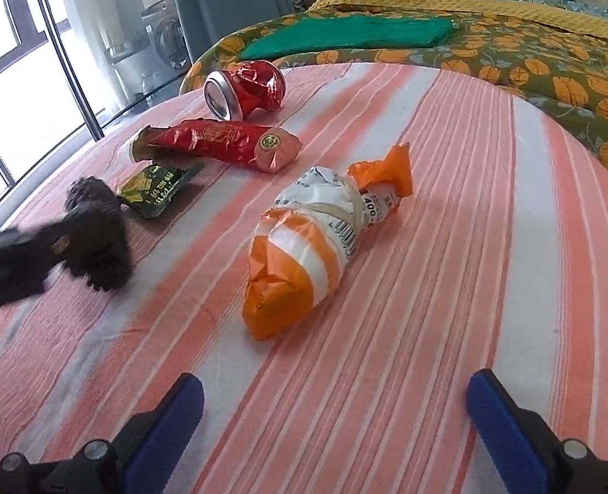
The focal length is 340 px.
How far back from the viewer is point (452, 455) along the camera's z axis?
87 millimetres

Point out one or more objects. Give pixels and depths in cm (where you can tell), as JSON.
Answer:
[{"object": "pink-and-white striped cloth", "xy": [445, 309], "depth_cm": 12.7}, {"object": "mesh", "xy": [99, 231]}, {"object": "folded green cloth", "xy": [350, 39], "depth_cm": 48.5}]

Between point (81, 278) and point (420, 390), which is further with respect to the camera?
point (81, 278)

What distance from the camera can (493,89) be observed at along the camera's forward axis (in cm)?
28.5

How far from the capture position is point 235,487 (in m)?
0.094

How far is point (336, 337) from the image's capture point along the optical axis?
0.130 meters

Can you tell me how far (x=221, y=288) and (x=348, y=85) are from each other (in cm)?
26.6

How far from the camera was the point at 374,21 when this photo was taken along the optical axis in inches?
23.55

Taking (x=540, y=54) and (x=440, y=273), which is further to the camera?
(x=540, y=54)

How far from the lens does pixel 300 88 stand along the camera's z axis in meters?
0.348

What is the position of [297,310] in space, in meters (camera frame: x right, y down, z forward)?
(-0.002, 0.023, 0.122)

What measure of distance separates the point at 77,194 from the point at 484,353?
25.1 cm

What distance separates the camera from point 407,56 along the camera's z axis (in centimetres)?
39.4

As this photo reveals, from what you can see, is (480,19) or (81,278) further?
(480,19)

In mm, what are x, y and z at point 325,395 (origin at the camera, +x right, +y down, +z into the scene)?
(7, 52, 113)

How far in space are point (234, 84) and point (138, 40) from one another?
2.755 metres

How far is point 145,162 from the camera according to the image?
312 millimetres

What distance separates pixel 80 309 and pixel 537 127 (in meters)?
0.359
